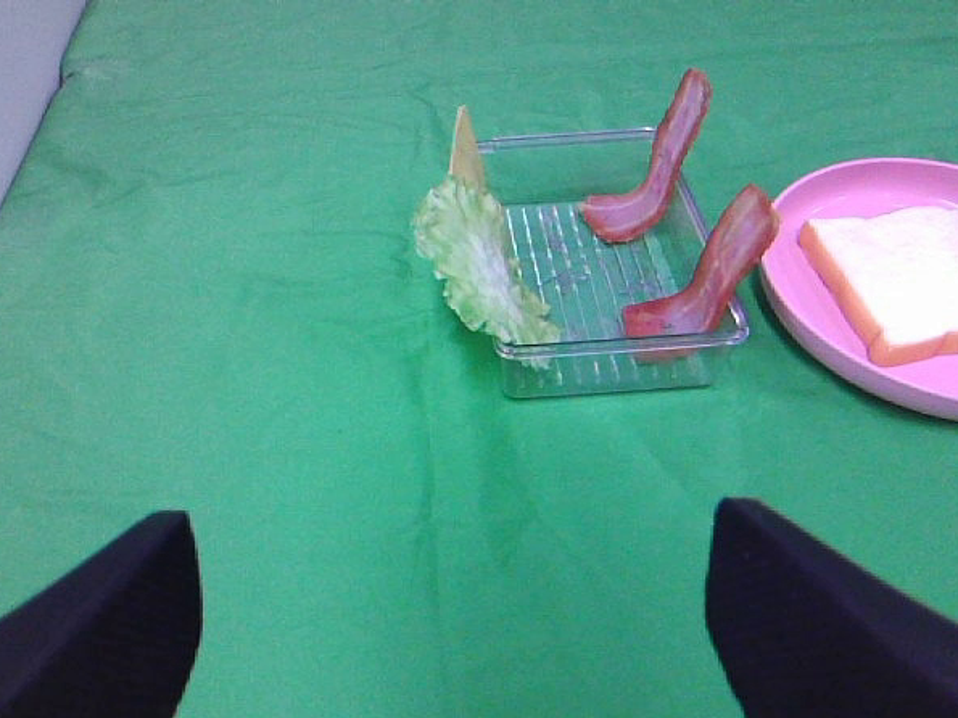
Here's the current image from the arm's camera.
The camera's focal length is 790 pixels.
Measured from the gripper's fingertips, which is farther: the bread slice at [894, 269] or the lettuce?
the bread slice
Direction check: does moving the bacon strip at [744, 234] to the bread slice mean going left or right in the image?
right
